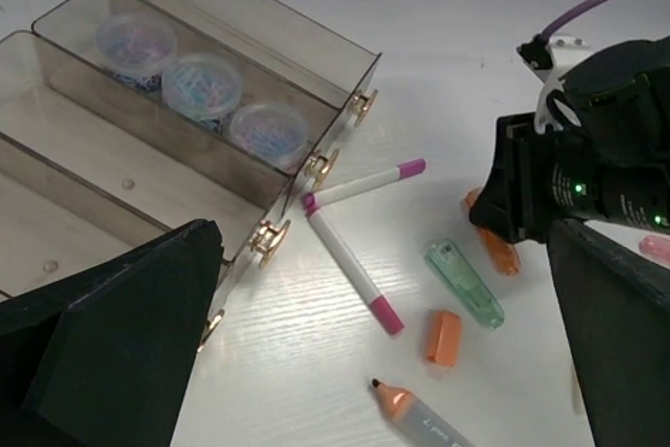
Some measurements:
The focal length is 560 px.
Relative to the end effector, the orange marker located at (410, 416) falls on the right.
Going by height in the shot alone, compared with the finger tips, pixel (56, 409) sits lower.
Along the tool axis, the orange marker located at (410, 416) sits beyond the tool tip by 2.8 centimeters.
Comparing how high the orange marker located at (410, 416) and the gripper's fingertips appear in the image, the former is lower.
